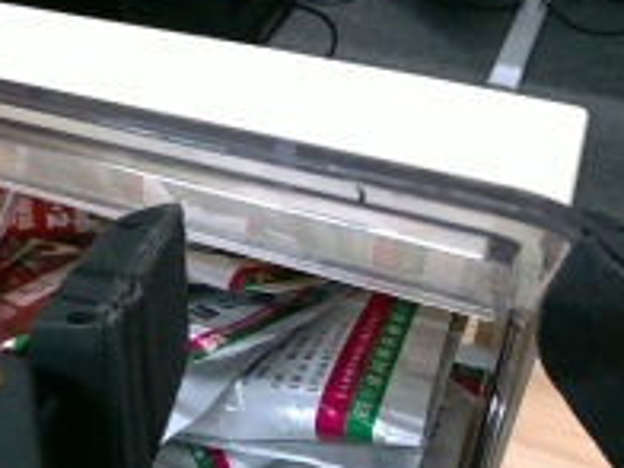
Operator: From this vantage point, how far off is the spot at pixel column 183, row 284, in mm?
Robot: 101 millimetres
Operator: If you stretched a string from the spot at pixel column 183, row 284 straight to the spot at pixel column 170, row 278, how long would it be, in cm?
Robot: 0.8 centimetres
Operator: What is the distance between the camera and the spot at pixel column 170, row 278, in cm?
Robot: 9.4 centimetres
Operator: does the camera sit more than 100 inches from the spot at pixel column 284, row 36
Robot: no
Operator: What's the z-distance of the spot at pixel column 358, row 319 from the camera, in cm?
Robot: 18.0 centimetres
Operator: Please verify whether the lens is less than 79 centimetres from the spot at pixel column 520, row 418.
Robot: yes
